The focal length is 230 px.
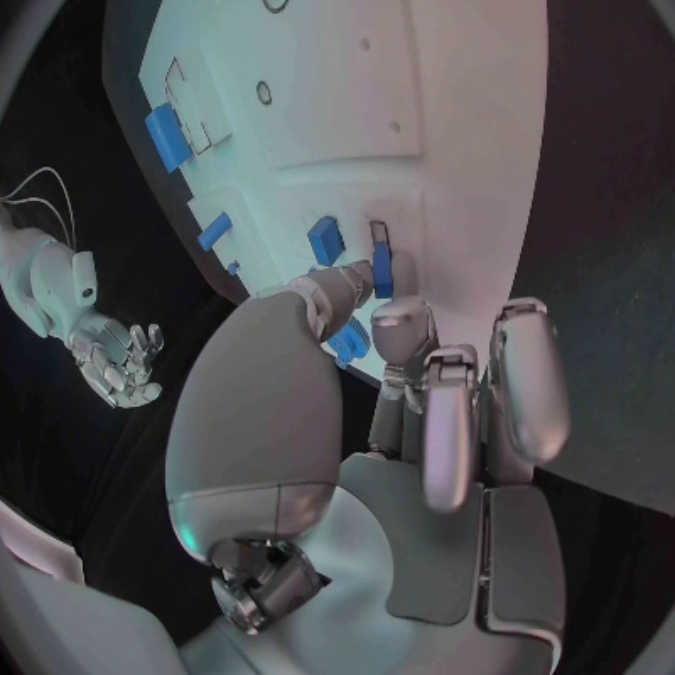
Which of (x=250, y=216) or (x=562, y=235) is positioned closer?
(x=562, y=235)

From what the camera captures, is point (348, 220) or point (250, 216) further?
point (250, 216)

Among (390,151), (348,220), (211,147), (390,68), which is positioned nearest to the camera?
(390,68)

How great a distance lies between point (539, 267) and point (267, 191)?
0.637ft

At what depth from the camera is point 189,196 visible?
27.8 centimetres

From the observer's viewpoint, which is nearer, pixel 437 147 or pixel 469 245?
pixel 437 147

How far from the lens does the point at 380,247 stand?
5.06 inches

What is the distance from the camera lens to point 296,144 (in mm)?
115

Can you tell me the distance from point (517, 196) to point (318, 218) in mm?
121

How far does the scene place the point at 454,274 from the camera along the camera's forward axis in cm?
11.9

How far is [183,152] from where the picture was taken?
180 mm

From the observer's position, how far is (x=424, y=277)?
132 millimetres

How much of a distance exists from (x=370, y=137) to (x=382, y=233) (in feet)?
0.150

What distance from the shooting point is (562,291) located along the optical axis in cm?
8.1

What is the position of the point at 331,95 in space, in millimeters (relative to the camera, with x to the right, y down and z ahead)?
(-5, -89, 84)

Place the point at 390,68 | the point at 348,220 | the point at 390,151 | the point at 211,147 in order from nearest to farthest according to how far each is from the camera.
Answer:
the point at 390,68 < the point at 390,151 < the point at 348,220 < the point at 211,147

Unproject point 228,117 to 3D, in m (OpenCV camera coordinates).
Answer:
(-0.088, -0.134, 0.137)

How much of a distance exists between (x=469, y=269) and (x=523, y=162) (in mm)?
56

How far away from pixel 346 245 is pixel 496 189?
3.88 inches

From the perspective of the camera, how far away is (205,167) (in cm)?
20.2

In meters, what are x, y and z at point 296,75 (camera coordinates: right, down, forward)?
(-0.024, -0.103, 0.084)

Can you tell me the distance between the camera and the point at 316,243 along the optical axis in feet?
0.463

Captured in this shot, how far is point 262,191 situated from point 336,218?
8.2cm
